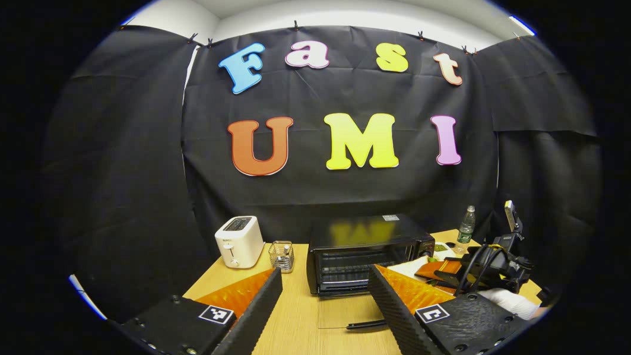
pixel 447,254 observed depth (centimeters): 50.1
pixel 230,95 z-depth (centimeters): 79.6
pixel 411,59 depth estimate (centimeters): 77.3
pixel 342,64/pixel 396,237 farther from lens: pixel 342,64
